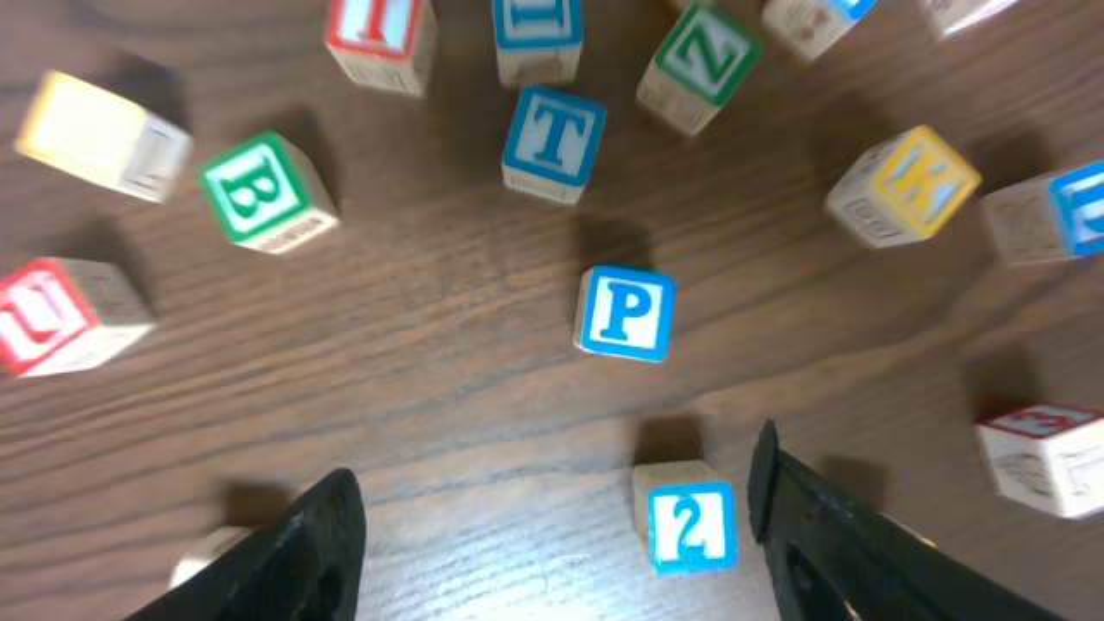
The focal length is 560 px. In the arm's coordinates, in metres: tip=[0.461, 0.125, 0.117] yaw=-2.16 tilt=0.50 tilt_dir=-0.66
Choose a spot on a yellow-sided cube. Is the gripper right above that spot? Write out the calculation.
Yellow-sided cube: pixel (909, 181)
Where the gripper would land: (535, 418)
Error right in the picture ≈ 0.131 m
Error up in the picture ≈ 0.086 m
Picture right, in the arm's axes = (cos(yaw), sin(yaw)) = (cos(-2.16), sin(-2.16)) = (-0.556, -0.831)
Picture up, in the arm's axes = (-sin(yaw), cos(yaw)) = (0.831, -0.556)
Move = error right · picture right + error up · picture up = 0.131 · (-0.556, -0.831) + 0.086 · (0.831, -0.556) = (-0.001, -0.157) m
New position = tip + move = (0.461, 0.125) + (-0.001, -0.157) = (0.460, -0.032) m
Distance to move = √((-0.001)² + (-0.157)²) = 0.157 m
Lined up (within 0.02 m)? 0.157 ≥ 0.02, so no
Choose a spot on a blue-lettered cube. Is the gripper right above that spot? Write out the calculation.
Blue-lettered cube: pixel (558, 128)
Where the gripper would land: (535, 418)
Error right in the picture ≈ 0.006 m
Error up in the picture ≈ 0.103 m
Picture right, in the arm's axes = (cos(yaw), sin(yaw)) = (cos(-2.16), sin(-2.16)) = (-0.556, -0.831)
Picture up, in the arm's axes = (-sin(yaw), cos(yaw)) = (0.831, -0.556)
Move = error right · picture right + error up · picture up = 0.006 · (-0.556, -0.831) + 0.103 · (0.831, -0.556) = (0.082, -0.062) m
New position = tip + move = (0.461, 0.125) + (0.082, -0.062) = (0.543, 0.063) m
Distance to move = √(0.082² + (-0.062)²) = 0.103 m
Lined up (within 0.02 m)? 0.103 ≥ 0.02, so no
